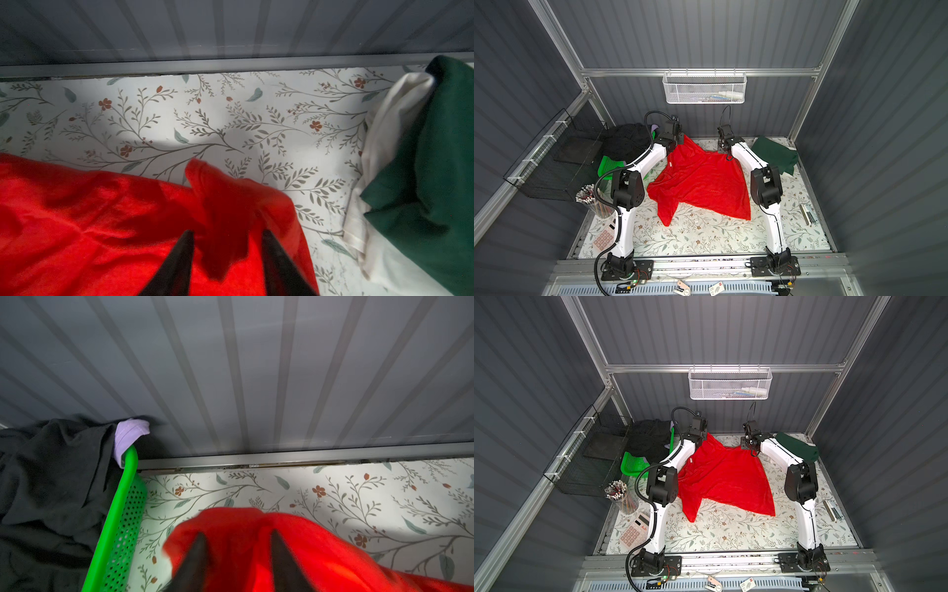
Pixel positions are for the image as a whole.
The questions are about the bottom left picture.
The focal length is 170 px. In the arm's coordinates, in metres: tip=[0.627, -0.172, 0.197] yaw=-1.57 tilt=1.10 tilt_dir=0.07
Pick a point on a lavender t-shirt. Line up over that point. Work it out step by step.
Lavender t-shirt: pixel (129, 435)
Going straight down, the gripper lands at: (252, 558)
Gap right in the image ≈ -0.147 m
Gap up in the image ≈ 0.124 m
Image right, in the arm's axes = (cos(yaw), sin(yaw)) = (cos(-1.57), sin(-1.57)) = (0.001, -1.000)
Image up, in the arm's axes = (-sin(yaw), cos(yaw)) = (1.000, 0.001)
Move = gap right × image right + gap up × image up = -0.147 × (0.001, -1.000) + 0.124 × (1.000, 0.001) = (0.124, 0.147) m
Goal = tip + move = (0.627, -0.172) + (0.124, 0.147) = (0.751, -0.025) m
Distance to move = √(0.124² + 0.147²) = 0.192 m
Lined up before moving (within 0.02 m)? 0.192 ≥ 0.02, so no
